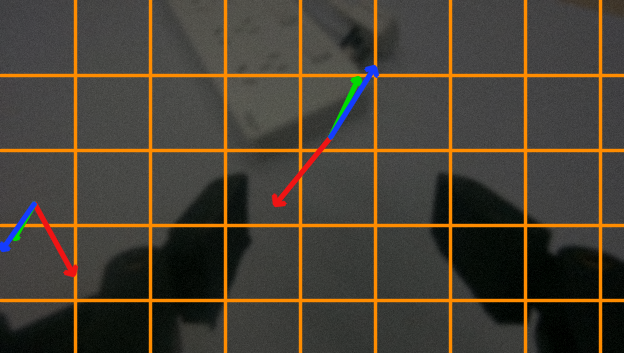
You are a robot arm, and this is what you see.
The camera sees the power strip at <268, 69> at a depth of twenty-one centimetres.
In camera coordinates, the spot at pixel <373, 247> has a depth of eighteen centimetres.
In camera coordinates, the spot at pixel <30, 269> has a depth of seventeen centimetres.
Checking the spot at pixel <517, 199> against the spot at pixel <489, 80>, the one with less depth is the spot at pixel <517, 199>.
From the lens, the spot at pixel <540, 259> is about seven centimetres away.
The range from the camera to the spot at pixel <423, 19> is twenty-seven centimetres.
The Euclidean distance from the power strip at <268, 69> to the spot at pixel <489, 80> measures sixteen centimetres.
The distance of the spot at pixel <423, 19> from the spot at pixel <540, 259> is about twenty-six centimetres.
